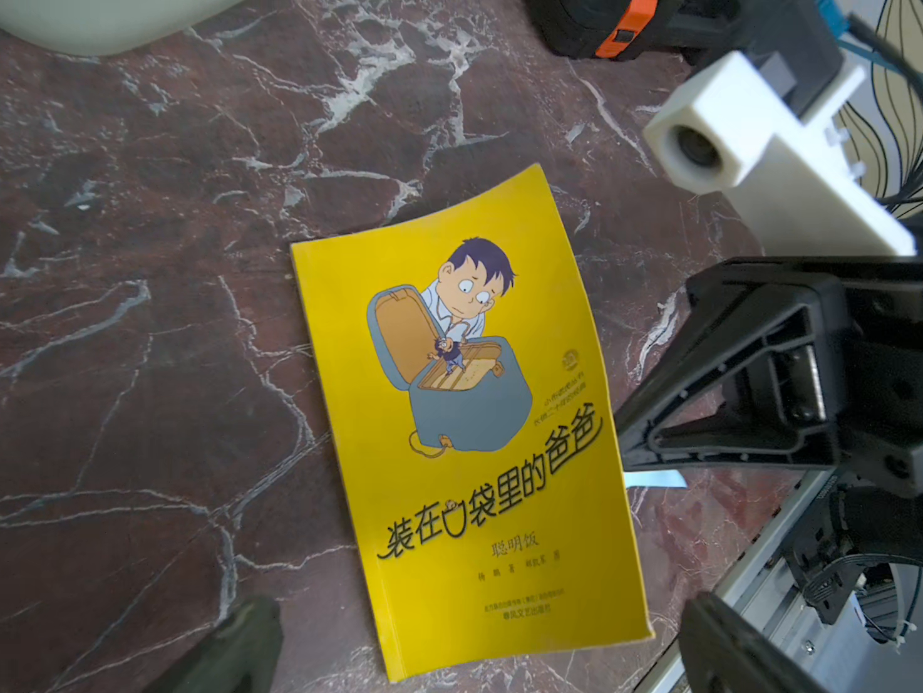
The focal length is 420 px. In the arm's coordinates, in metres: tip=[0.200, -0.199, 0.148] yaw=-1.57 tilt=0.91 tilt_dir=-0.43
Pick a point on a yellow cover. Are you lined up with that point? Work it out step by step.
Yellow cover: at (474, 429)
Spot straight below the gripper: (348, 563)
Error right in the picture: about 0.042 m
Error up in the picture: about 0.057 m
Picture right, in the arm's axes = (cos(yaw), sin(yaw)) = (cos(-1.57), sin(-1.57)) = (0.001, -1.000)
Picture up, in the arm's axes = (-sin(yaw), cos(yaw)) = (1.000, 0.001)
Move = error right * picture right + error up * picture up = 0.042 * (0.001, -1.000) + 0.057 * (1.000, 0.001) = (0.057, -0.042) m
Target = tip + move = (0.200, -0.199) + (0.057, -0.042) = (0.257, -0.241) m
Distance to move = sqrt(0.057^2 + (-0.042)^2) = 0.071 m
Lined up (within 0.02 m)? 0.071 >= 0.02, so no
